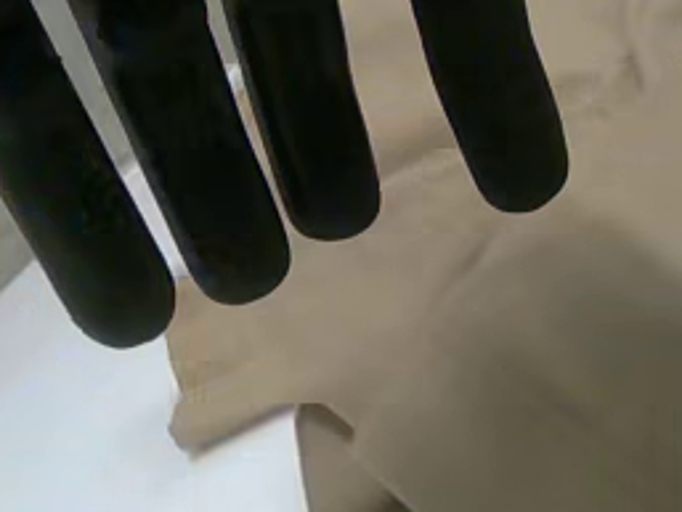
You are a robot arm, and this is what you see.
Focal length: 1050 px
What's the z-distance of pixel (351, 338) from the camera, in inches?
The depth is 13.6 in.
Which of these is closer to the viewer: pixel (33, 510) or pixel (234, 407)?
The nearer one is pixel (234, 407).
How far does the camera sit from pixel (102, 452), in inches?
Depth: 16.4 in.
What's the distance between pixel (115, 367) and pixel (33, 510), in inches?
Roughly 3.0 in.
How far does the camera sit from pixel (83, 401), in inches?
Roughly 18.5 in from the viewpoint.
